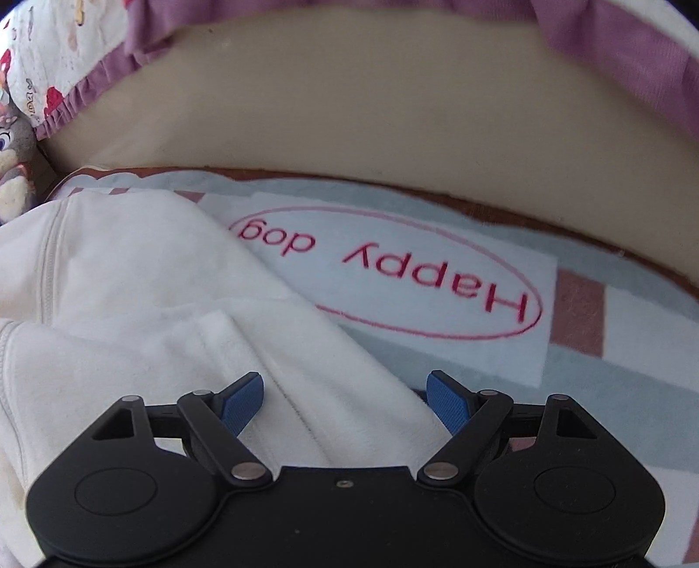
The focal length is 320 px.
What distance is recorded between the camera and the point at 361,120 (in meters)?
0.232

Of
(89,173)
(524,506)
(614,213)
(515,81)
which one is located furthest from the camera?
(89,173)

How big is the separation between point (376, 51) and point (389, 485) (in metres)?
0.239

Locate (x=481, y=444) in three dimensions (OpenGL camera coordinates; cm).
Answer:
(3.0, -3.1, -6.2)

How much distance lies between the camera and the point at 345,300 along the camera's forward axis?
0.220 meters

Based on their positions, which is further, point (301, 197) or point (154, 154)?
point (154, 154)

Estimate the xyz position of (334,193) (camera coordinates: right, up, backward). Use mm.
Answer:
(-11, 100, -280)

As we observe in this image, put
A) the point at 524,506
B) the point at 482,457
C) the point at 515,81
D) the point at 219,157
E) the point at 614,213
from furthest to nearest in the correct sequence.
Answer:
the point at 219,157 → the point at 614,213 → the point at 515,81 → the point at 482,457 → the point at 524,506

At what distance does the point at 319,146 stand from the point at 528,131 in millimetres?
180

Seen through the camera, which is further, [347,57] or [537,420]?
[347,57]

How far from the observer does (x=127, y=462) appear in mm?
48

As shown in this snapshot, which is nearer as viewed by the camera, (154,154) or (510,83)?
(510,83)

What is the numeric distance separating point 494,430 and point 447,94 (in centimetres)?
21.5

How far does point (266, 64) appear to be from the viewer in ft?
0.674

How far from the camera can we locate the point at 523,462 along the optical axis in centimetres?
5.2

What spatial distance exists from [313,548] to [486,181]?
0.268m

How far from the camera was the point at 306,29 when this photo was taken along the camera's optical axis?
167 millimetres

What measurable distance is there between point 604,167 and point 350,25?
0.208m

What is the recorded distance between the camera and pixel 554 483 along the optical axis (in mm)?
44

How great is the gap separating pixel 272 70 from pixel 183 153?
7.95 inches

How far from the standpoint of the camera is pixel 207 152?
33.1 centimetres

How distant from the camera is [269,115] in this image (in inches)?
10.08

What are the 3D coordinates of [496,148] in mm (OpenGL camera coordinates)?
(113, 119, -207)
